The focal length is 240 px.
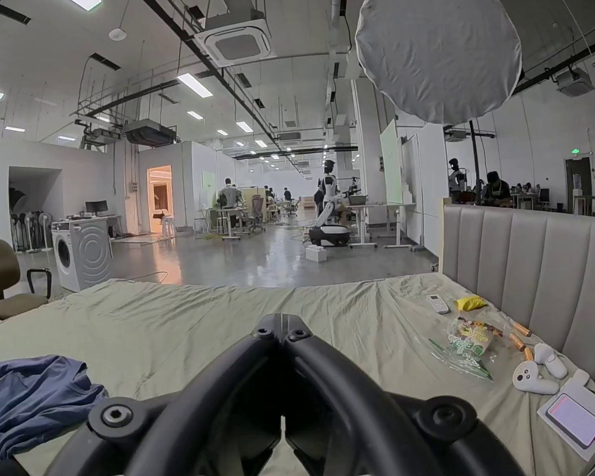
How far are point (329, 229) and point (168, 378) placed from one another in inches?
151.31

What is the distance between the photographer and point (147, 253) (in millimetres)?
4350

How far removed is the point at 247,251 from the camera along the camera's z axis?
4375 mm

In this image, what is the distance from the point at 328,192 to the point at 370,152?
8.086 feet

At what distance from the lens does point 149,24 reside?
10.371 ft

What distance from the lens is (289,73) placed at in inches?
251.25

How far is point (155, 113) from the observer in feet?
20.890

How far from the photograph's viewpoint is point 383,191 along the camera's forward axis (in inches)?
222.97

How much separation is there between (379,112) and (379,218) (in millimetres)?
2846

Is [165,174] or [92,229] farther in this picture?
[165,174]

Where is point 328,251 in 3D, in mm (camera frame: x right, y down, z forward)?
(522, 229, 3982)

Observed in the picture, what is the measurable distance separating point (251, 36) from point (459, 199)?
3.947 m

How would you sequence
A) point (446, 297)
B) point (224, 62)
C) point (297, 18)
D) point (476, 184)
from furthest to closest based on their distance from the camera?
1. point (297, 18)
2. point (224, 62)
3. point (476, 184)
4. point (446, 297)

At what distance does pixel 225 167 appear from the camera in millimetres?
7491

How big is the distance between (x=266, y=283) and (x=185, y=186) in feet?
18.687

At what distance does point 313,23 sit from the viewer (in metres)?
4.161

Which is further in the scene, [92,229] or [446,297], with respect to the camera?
[92,229]

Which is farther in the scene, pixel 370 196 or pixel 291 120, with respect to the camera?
pixel 291 120

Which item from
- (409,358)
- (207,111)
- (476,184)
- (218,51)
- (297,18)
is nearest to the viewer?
(409,358)

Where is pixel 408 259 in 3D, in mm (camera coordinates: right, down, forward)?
(1515, 322, 3077)

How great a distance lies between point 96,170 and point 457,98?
28.802 ft

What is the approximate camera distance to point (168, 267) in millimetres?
3401

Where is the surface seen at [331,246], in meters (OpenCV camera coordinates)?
(0.614, 0.163, 4.282)
